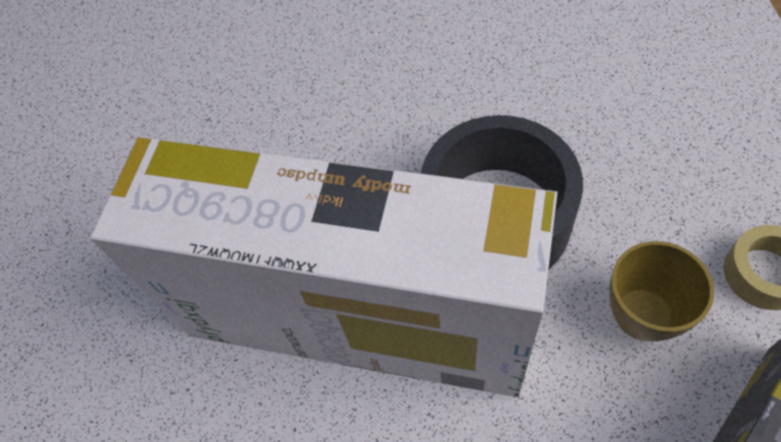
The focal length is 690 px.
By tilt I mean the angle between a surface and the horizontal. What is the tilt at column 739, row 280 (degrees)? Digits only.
89
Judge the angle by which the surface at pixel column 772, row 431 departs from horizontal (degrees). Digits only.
0
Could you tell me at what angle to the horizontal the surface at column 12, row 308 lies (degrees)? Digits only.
0
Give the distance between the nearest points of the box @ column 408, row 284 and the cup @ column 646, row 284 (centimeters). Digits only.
4.0
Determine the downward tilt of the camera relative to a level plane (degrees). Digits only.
61
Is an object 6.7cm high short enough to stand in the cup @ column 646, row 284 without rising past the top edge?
No
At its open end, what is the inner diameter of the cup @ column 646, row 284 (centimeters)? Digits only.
4.8
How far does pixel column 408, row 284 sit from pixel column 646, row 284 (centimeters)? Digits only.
19.1
